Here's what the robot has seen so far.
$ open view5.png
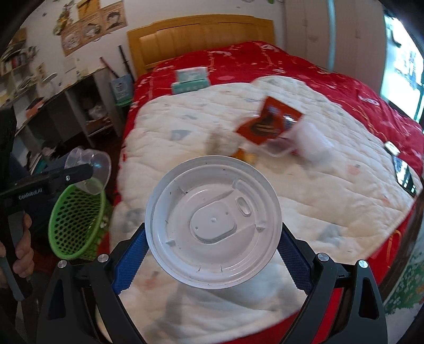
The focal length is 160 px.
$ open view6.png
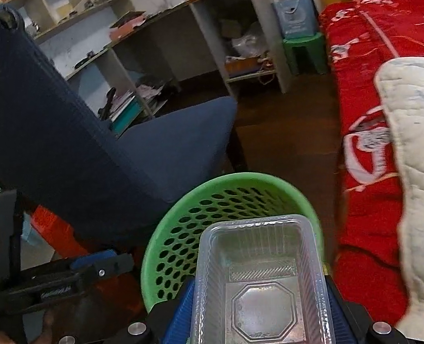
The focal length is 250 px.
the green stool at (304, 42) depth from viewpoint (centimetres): 136
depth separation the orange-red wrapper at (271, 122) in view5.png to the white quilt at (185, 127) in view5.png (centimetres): 11
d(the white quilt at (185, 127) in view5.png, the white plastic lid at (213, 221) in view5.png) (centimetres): 29
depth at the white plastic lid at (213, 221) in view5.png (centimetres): 11
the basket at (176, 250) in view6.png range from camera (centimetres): 41
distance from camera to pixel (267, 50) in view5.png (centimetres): 120
